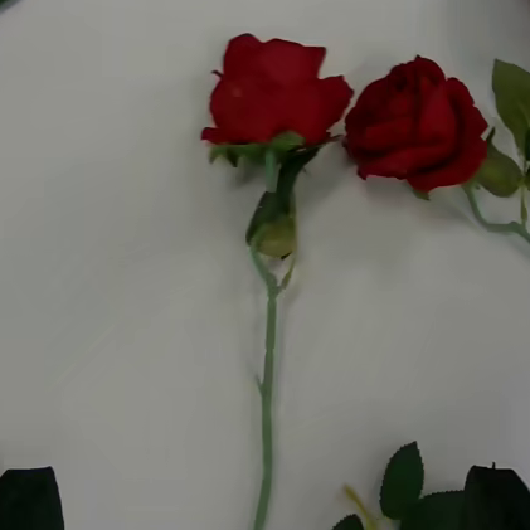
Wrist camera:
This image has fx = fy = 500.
### Someone meant to say 'the left one' of the red flower seen at (423, 127) and the stem seen at (511, 228), as the camera sees them, but said 'the right one' by mistake. Which did they intend, the red flower seen at (423, 127) or the stem seen at (511, 228)?
the red flower

### If the picture loses rows of pixels from its bottom, does the red flower seen at (423, 127) outlast the stem seen at (511, 228)?
yes

